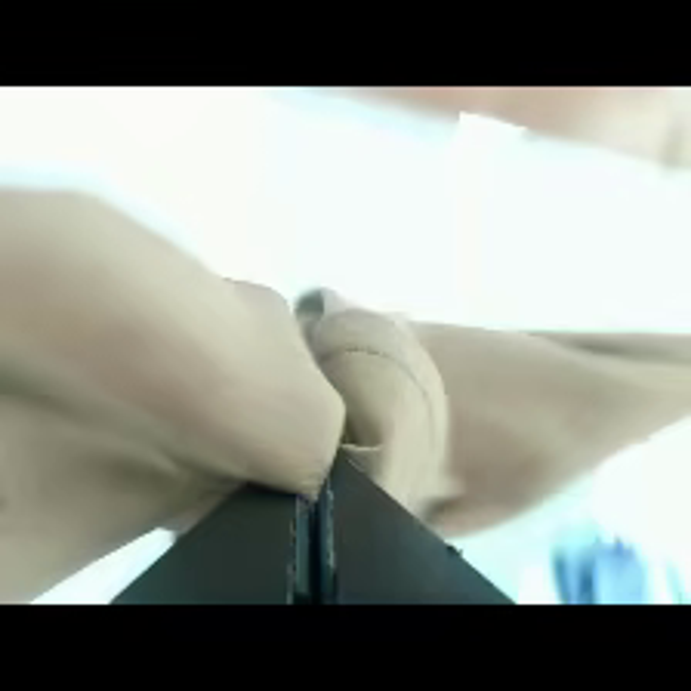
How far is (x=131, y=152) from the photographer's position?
0.50m
